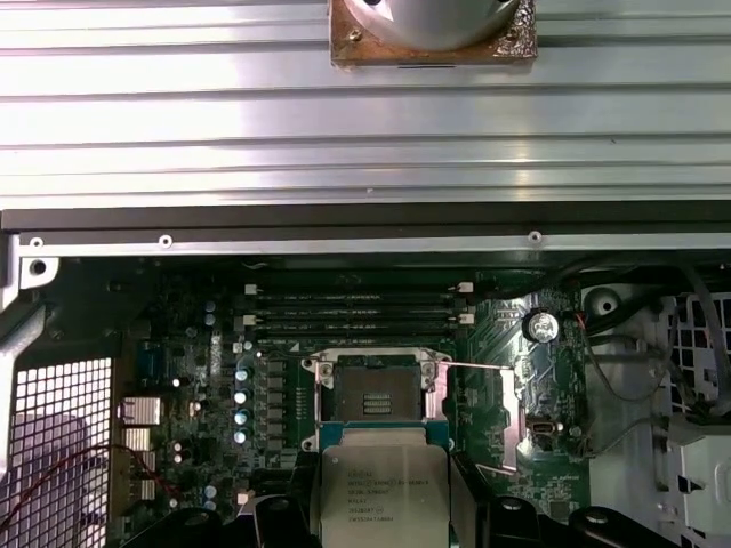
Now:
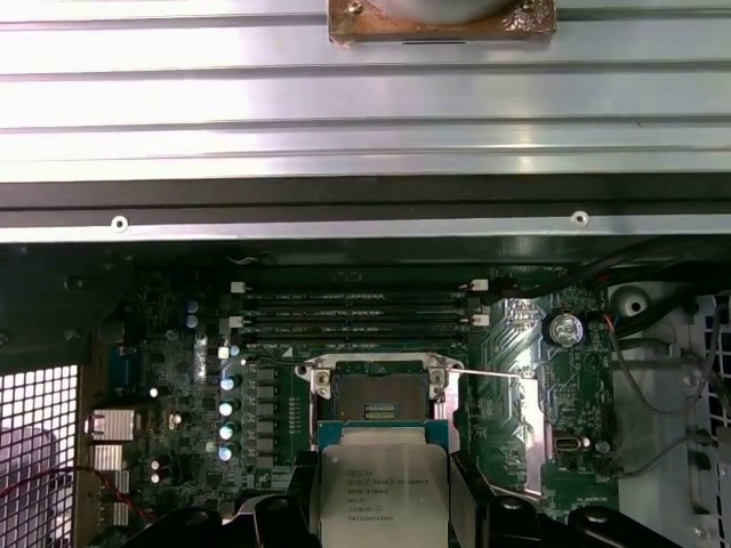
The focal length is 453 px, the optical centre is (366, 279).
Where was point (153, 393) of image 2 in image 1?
[176, 383]
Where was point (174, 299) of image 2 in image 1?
[193, 300]
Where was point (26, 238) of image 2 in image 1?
[91, 252]
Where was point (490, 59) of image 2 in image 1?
[477, 82]
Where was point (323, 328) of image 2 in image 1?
[327, 325]
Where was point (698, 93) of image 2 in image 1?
[665, 113]
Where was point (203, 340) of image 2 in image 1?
[219, 336]
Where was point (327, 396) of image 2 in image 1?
[330, 386]
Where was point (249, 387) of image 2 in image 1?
[261, 378]
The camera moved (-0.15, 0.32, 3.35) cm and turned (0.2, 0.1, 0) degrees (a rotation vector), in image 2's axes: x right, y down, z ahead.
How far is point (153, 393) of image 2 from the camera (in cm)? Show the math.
In image 1: (176, 383)
Lens distortion: small
Without the rotation = (176, 383) rotated by (-0.2, -0.1, 0) degrees = (175, 385)
Disparity in x = 175 − 153 = 22 px
Pixels from centre = 175 − 366 = -191 px
Depth = (focal length × move right − pixels from centre × move ahead) ÷ disparity = (453 × (-0.15) − (-191) × 3.35) ÷ 22 = (-67.95 − (-639.85)) ÷ 22 = 571.9 ÷ 22 = 26.0 cm
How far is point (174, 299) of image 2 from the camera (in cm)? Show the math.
In image 1: (193, 300)
Lens distortion: small
Without the rotation = (193, 300) rotated by (-0.2, -0.1, 0) degrees = (192, 302)
Disparity in x = 192 − 174 = 18 px
Pixels from centre = 192 − 366 = -174 px
Depth = (focal length × move right − pixels from centre × move ahead) ÷ disparity = (453 × (-0.15) − (-174) × 3.35) ÷ 18 = (-67.95 − (-582.9)) ÷ 18 = 514.95 ÷ 18 = 28.6 cm
